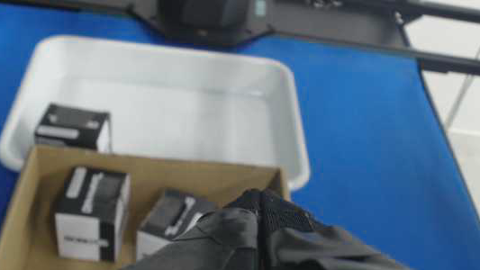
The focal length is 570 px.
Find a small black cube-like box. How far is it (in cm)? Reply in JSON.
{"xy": [91, 210], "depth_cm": 44.9}
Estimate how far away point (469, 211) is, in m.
0.59
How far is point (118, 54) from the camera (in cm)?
63.4
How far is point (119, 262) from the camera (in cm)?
47.9
